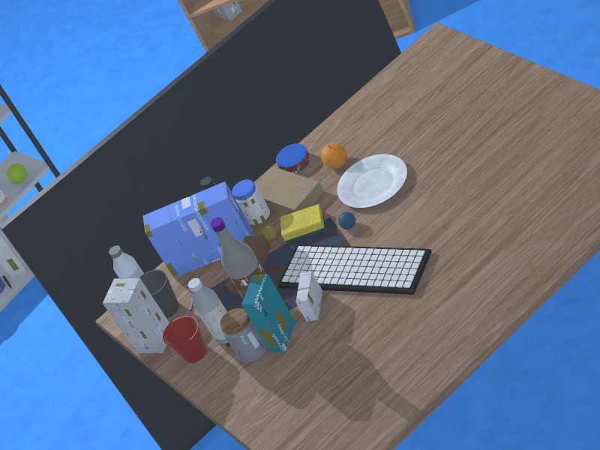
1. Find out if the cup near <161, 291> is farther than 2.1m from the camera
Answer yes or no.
Yes.
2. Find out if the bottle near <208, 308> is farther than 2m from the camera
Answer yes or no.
Yes.
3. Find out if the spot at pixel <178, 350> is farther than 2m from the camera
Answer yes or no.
Yes.
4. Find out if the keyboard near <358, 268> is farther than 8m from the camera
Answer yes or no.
No.
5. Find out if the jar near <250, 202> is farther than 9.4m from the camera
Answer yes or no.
No.
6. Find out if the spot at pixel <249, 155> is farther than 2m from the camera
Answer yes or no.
Yes.
